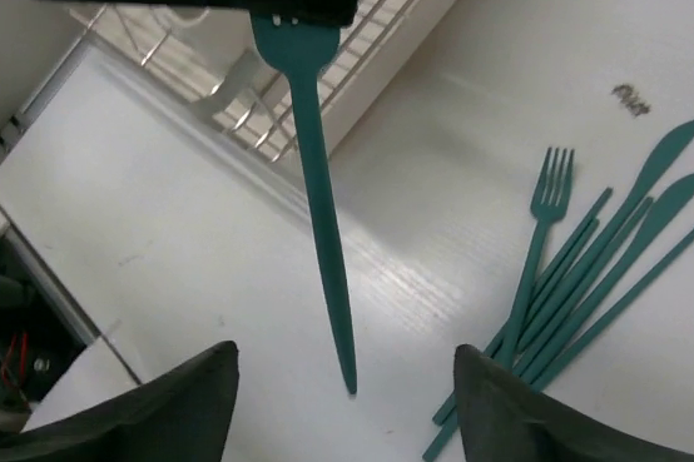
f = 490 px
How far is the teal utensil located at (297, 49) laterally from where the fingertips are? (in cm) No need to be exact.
left by 1
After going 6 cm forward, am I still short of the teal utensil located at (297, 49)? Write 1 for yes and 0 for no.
0
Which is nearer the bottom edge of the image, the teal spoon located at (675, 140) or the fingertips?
the fingertips
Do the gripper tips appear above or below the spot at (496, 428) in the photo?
above
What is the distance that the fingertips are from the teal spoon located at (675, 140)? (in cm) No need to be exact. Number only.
28
